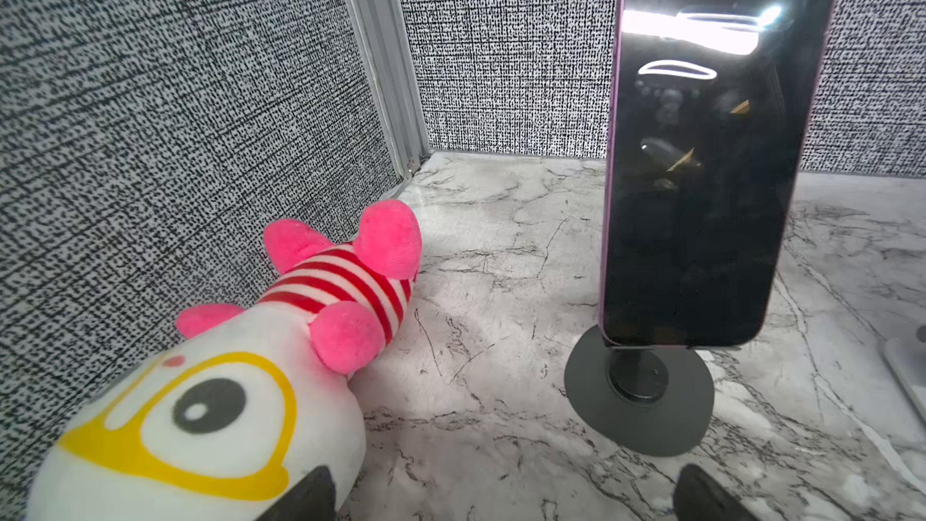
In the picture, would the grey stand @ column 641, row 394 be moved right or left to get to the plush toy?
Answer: left
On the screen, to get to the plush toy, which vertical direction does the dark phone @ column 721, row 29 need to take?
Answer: down
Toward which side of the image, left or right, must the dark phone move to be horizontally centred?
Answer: left
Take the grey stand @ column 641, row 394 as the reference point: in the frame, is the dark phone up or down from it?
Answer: up
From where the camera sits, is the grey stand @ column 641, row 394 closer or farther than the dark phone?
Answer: farther
